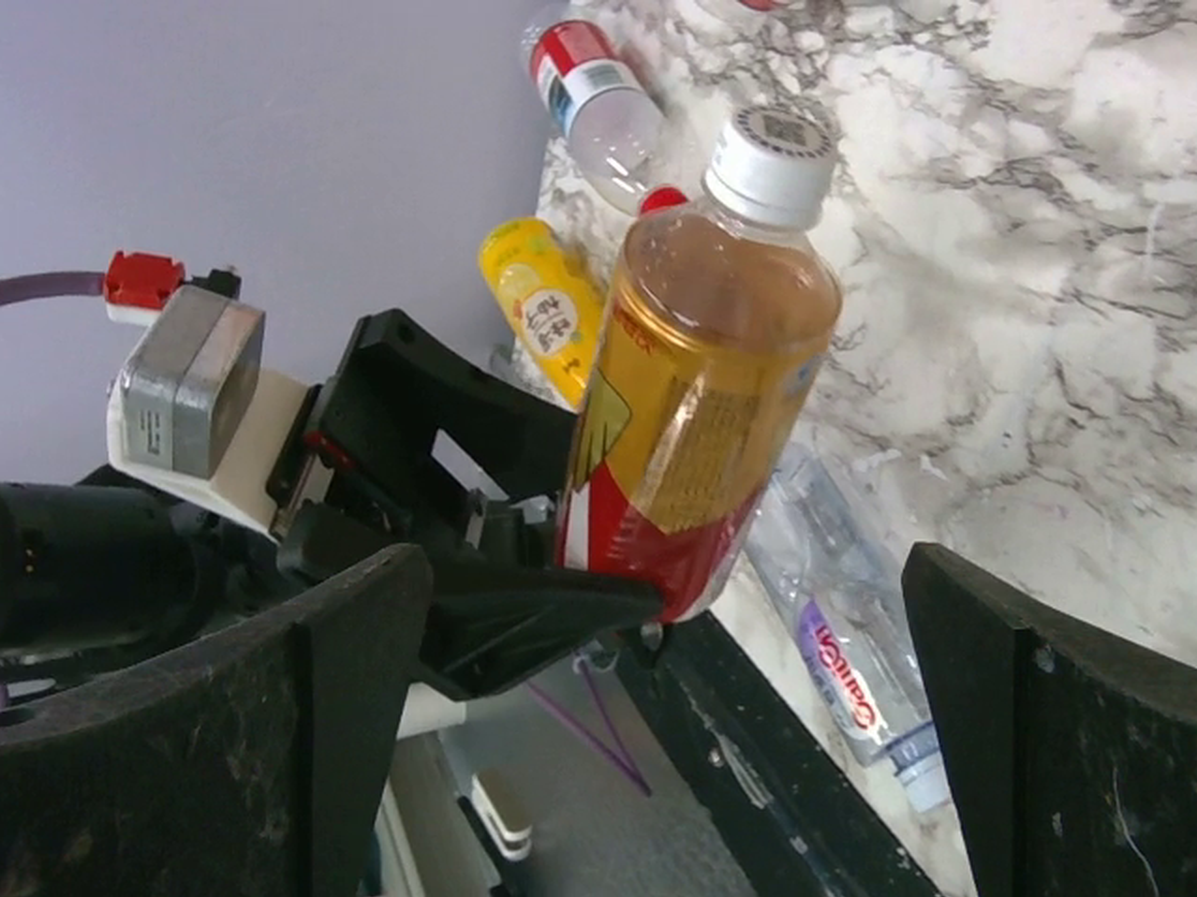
the red-and-gold labelled bottle seen at (724, 309) physical width = 0.060 meters
